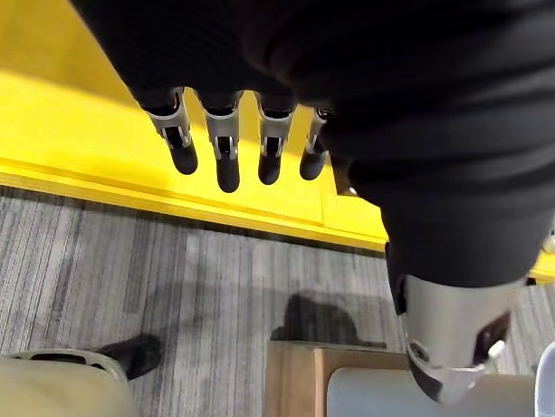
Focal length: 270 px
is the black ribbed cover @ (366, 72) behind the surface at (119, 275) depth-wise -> No.
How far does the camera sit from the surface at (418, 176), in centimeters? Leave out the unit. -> 5.9
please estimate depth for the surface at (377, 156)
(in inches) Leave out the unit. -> 2.4
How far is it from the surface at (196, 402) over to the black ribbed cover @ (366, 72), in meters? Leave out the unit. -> 0.688
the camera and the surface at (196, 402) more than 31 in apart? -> No.
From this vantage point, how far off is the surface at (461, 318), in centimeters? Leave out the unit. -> 8.1
